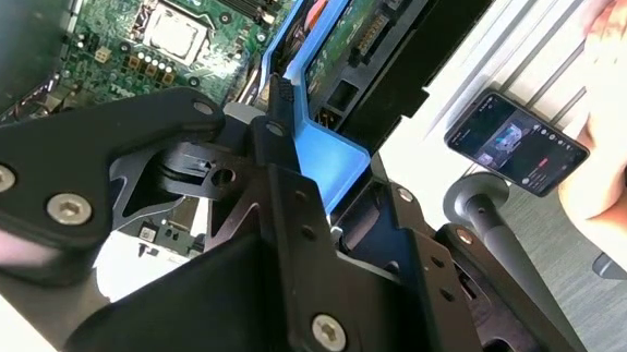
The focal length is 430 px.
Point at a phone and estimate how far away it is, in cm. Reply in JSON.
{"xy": [496, 133], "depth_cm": 47.9}
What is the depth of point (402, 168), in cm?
51.7
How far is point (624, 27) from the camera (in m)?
0.396
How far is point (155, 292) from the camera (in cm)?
6.4
